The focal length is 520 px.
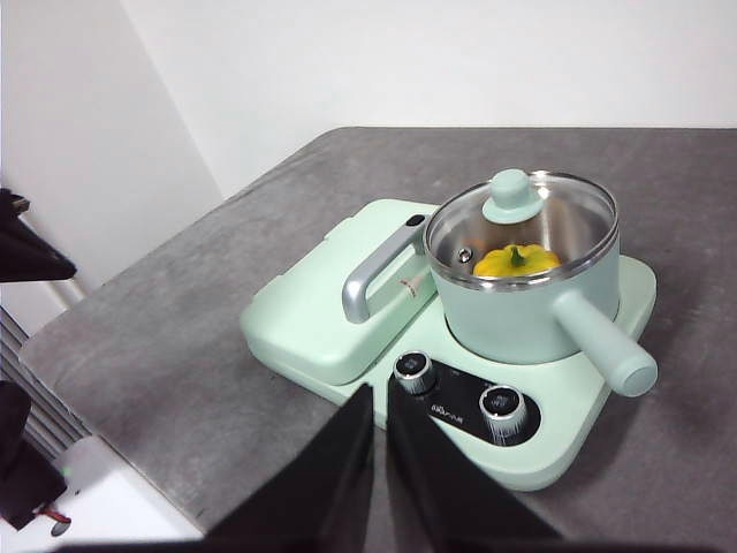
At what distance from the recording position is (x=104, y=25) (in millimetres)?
1411

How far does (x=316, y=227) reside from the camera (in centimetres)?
84.9

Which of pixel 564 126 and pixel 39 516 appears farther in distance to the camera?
pixel 564 126

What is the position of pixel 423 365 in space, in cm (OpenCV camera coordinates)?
(3.8, 7.6, 43.4)

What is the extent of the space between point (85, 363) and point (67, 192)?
905 millimetres

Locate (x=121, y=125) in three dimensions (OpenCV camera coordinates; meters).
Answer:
(-0.735, -0.431, 1.499)

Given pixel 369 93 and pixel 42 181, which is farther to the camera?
pixel 42 181

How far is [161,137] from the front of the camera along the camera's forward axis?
1594 mm

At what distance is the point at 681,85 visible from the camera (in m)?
0.723

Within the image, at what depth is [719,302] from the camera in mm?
489

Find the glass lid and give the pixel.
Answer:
(522, 220)

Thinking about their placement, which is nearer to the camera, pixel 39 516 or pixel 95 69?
pixel 39 516

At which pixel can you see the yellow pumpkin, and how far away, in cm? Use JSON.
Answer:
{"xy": [514, 262], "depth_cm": 44.2}

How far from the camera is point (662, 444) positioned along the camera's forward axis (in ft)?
1.311

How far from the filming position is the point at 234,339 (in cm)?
67.2

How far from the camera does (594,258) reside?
38.0cm

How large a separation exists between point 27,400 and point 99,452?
0.103 m

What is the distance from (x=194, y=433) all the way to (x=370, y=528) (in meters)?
0.241

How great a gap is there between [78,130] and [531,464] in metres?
1.498
